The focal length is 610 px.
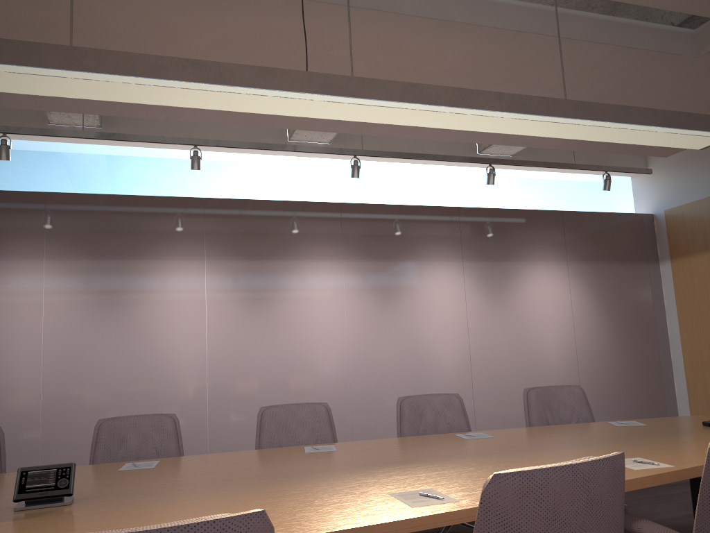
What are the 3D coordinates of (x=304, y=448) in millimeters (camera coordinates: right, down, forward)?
(-282, 1008, 3404)

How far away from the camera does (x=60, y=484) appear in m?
2.29

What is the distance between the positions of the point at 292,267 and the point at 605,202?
16.0 ft

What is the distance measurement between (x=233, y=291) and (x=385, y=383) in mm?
2021

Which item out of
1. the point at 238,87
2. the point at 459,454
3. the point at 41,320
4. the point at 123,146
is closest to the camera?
the point at 238,87

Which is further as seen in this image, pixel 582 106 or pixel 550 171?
pixel 550 171

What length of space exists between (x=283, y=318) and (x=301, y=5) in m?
4.25

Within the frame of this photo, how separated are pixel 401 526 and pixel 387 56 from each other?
293 centimetres

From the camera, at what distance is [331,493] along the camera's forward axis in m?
2.22

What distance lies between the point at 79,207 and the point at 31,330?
1305 millimetres

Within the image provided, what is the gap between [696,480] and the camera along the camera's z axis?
12.1ft

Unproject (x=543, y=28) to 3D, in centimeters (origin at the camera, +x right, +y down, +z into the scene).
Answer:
(114, -144, 371)

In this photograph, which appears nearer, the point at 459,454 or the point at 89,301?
the point at 459,454

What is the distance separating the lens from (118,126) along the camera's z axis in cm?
652

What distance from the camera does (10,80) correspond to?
8.09ft

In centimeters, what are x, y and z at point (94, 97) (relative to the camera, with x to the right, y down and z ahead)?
(-112, -73, 266)

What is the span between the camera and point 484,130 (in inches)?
129

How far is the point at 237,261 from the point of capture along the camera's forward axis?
6.70 m

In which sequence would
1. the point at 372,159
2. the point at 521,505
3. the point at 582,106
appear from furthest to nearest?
1. the point at 372,159
2. the point at 582,106
3. the point at 521,505

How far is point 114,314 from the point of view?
245 inches

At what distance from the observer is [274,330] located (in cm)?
672

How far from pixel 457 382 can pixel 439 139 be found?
10.4ft

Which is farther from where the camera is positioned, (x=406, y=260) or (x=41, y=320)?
(x=406, y=260)
